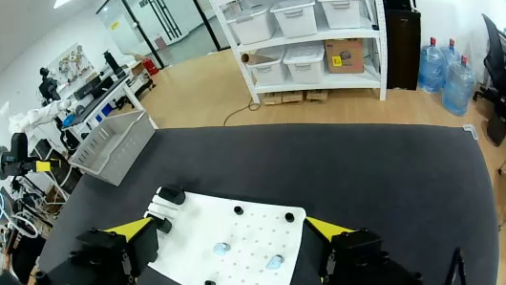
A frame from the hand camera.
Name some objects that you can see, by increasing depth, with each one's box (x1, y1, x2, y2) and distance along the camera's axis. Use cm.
1. gray plastic crate: [70, 111, 155, 186]; 66.7 cm
2. white metal shelf: [238, 17, 380, 53]; 98.3 cm
3. white storage bin: [228, 5, 274, 44]; 124.9 cm
4. white metal shelf: [255, 61, 381, 94]; 129.7 cm
5. brown cardboard box: [325, 39, 364, 74]; 130.9 cm
6. white storage bin: [284, 42, 325, 84]; 135.7 cm
7. white storage bin: [248, 47, 291, 85]; 158.2 cm
8. brown cardboard box: [306, 90, 328, 101]; 158.4 cm
9. brown cardboard box: [282, 91, 304, 103]; 167.0 cm
10. brown cardboard box: [263, 93, 283, 105]; 179.3 cm

